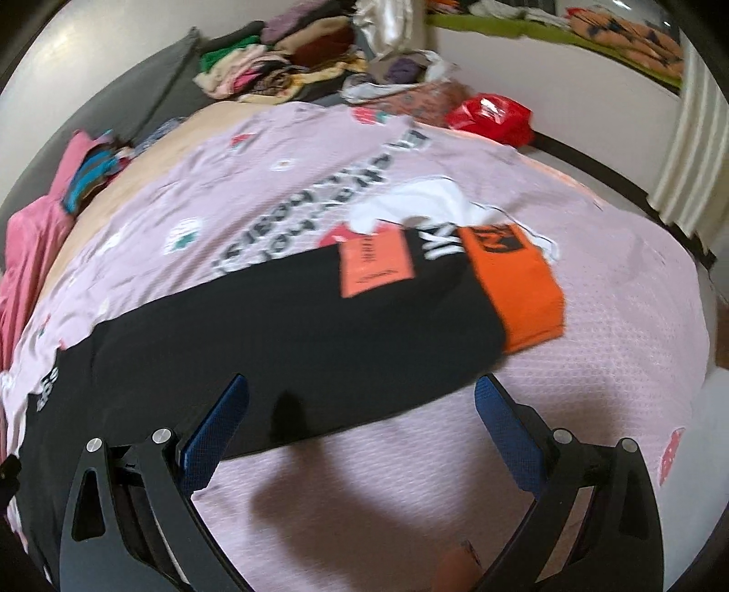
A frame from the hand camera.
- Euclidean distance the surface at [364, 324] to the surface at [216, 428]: 8.8 cm
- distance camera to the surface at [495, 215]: 17.2 cm
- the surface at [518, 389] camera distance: 11.2 cm
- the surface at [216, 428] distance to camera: 7.6 cm
